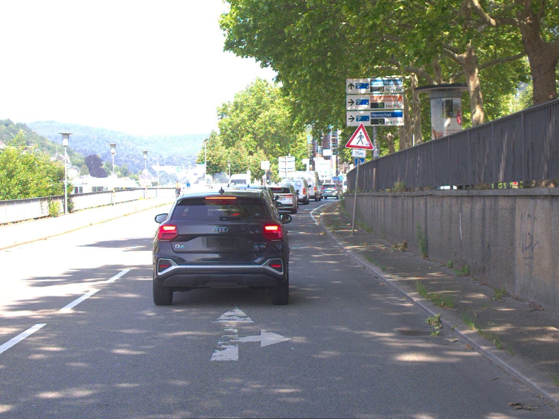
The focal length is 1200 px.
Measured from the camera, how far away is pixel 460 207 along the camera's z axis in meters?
20.6

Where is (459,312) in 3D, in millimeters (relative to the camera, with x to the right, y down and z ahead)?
(2079, 1183, 13874)

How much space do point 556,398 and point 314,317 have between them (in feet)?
19.2

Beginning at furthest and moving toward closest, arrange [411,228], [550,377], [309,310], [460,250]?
[411,228] → [460,250] → [309,310] → [550,377]

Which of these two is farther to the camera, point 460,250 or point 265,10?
point 265,10

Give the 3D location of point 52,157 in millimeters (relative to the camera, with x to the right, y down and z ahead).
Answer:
(-12179, -2793, 64205)

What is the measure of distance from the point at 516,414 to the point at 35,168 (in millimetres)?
50878

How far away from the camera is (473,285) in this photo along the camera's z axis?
17212 millimetres

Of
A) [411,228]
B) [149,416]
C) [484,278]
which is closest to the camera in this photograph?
[149,416]

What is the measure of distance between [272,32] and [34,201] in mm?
17793

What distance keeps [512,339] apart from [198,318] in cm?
402

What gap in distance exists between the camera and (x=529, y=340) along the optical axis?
11278mm

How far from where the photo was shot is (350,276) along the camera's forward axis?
65.7ft

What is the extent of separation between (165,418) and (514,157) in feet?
33.1

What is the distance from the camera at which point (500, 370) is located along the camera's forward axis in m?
9.95

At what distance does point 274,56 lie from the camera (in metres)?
46.8

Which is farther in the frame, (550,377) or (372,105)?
(372,105)

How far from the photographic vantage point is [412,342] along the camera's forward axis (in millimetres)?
11760

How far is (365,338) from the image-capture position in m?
12.1

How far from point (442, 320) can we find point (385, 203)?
21069mm

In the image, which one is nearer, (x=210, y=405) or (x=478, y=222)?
(x=210, y=405)

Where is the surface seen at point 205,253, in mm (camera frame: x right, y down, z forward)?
(-915, 541, 14888)

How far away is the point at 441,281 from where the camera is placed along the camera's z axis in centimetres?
1799
